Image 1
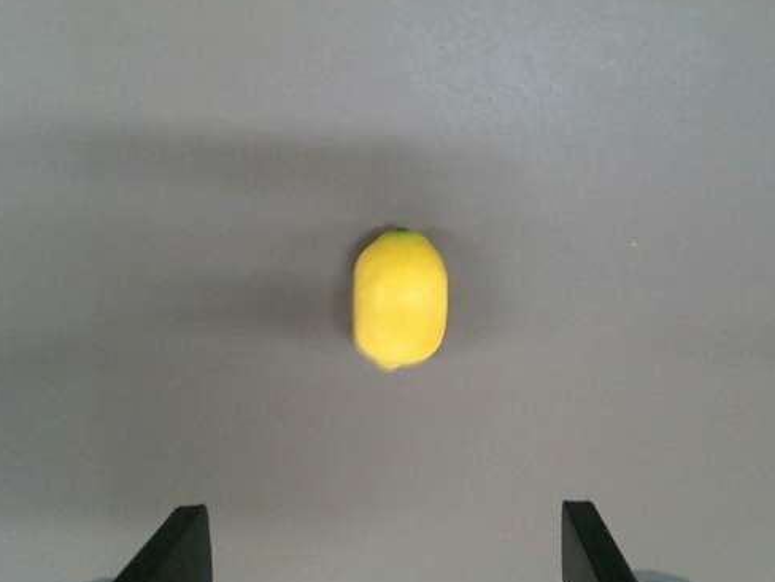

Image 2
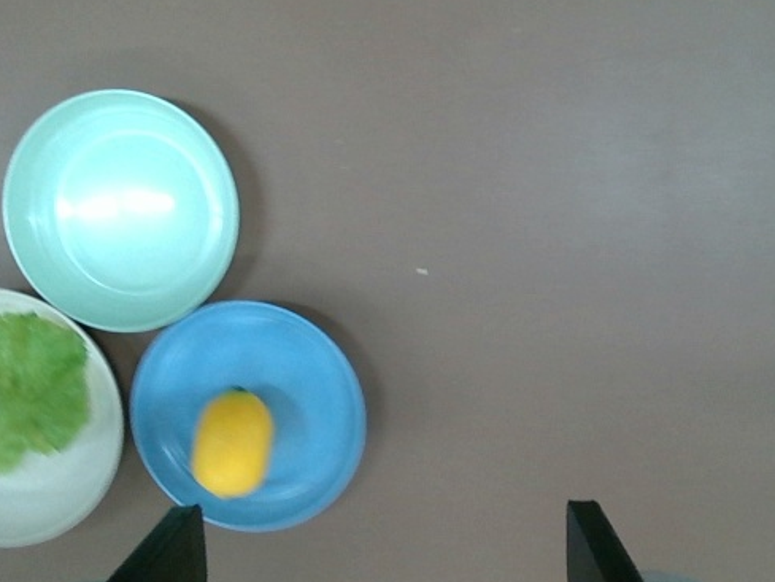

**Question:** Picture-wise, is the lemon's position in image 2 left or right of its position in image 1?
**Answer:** Left

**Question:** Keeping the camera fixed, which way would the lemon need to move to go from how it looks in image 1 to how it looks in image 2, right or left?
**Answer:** Left

